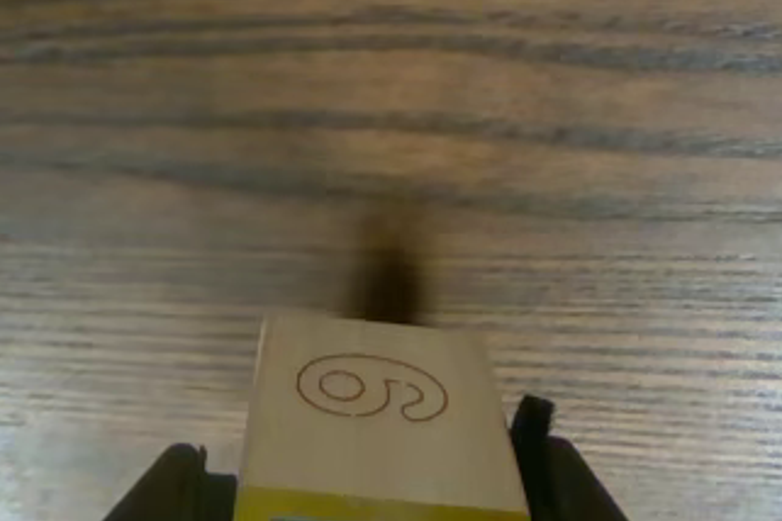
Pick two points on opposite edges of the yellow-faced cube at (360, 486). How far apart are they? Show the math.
Real span ~ 2.9 cm
Opposite edges: (241, 475), (525, 503)
Apparent span = sqrt((525 - 241)**2 + (503 - 475)**2) = 285 px
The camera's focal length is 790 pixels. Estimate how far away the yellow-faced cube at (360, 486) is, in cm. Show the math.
Depth = focal length * real span / apparent span = 790 * 2.9 / 285 = 8.0 cm
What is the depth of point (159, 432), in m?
0.133
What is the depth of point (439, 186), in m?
0.115
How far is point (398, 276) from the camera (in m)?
0.119
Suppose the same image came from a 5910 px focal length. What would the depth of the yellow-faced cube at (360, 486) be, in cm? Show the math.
Depth = focal length * real span / apparent span = 5910 * 2.9 / 285 = 60.1 cm
